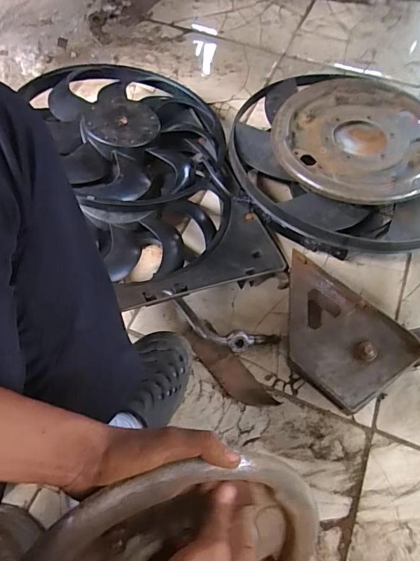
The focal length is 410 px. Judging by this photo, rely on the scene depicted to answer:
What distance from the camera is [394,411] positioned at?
1.897ft

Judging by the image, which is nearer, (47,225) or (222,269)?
(47,225)

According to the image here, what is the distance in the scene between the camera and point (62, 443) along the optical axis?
32.1 centimetres

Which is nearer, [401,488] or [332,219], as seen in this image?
[401,488]

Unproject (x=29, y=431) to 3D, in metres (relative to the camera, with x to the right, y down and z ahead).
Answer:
(-0.138, 0.116, 0.316)

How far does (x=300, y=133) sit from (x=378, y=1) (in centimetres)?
57.0

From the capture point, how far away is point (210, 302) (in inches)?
26.62

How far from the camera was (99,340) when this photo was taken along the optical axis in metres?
0.454

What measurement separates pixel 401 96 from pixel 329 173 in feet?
0.672

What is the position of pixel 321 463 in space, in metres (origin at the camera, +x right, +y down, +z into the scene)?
(0.154, 0.253, 0.558)

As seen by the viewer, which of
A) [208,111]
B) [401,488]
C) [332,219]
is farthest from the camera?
[208,111]

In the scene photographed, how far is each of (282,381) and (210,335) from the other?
0.130m

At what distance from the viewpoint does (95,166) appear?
0.679m

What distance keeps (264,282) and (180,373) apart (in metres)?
0.214

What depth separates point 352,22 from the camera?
0.947 m

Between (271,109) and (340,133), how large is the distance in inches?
5.98

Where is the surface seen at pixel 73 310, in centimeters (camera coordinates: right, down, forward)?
(-13.9, 3.1, 41.8)

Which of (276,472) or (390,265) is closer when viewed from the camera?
(276,472)

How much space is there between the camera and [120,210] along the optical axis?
665 millimetres

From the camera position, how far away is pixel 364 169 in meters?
0.641

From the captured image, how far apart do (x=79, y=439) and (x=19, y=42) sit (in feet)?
3.304

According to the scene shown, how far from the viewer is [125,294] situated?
58.6cm

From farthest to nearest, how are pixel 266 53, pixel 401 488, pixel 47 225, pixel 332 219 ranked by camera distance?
pixel 266 53, pixel 332 219, pixel 401 488, pixel 47 225
